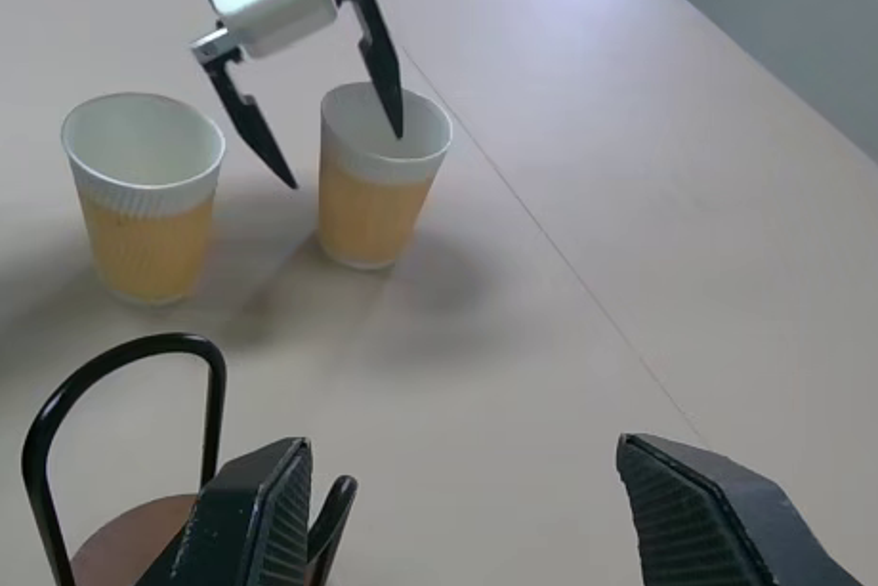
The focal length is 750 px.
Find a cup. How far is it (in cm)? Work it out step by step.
Pixel: (142, 151)
Edge pixels: (130, 94), (185, 295)
Size in pixels = √((185 − 130)² + (295 − 94)²) = 208 px
Real size ≈ 10.0 cm
Distance = focal length × real size / size in pixels = 750 × 10.0 / 208 = 36.1 cm
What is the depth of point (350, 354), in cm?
40.2
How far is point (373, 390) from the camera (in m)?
0.39
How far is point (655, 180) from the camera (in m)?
0.57
